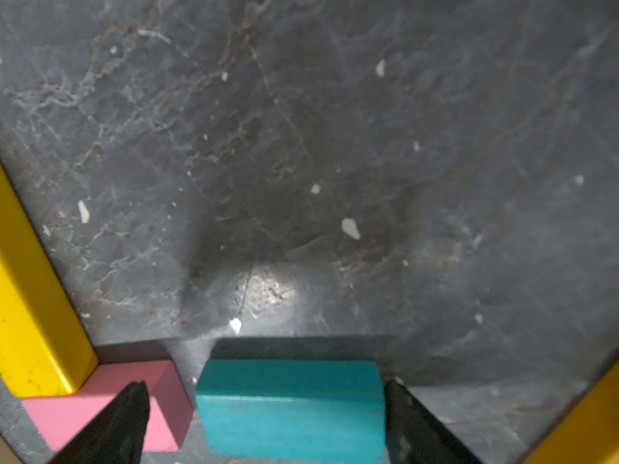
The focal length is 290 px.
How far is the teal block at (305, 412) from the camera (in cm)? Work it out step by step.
True size ≈ 6.1 cm
Edges: (199, 411), (385, 413)
Apparent size = √((385 − 199)² + (413 − 411)²) = 186 px
Depth = focal length × true size ÷ apparent size = 290 × 6.1 ÷ 186 = 9.5 cm
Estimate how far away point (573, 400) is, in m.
0.092
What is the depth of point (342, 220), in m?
0.083
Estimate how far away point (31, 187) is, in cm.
9.5
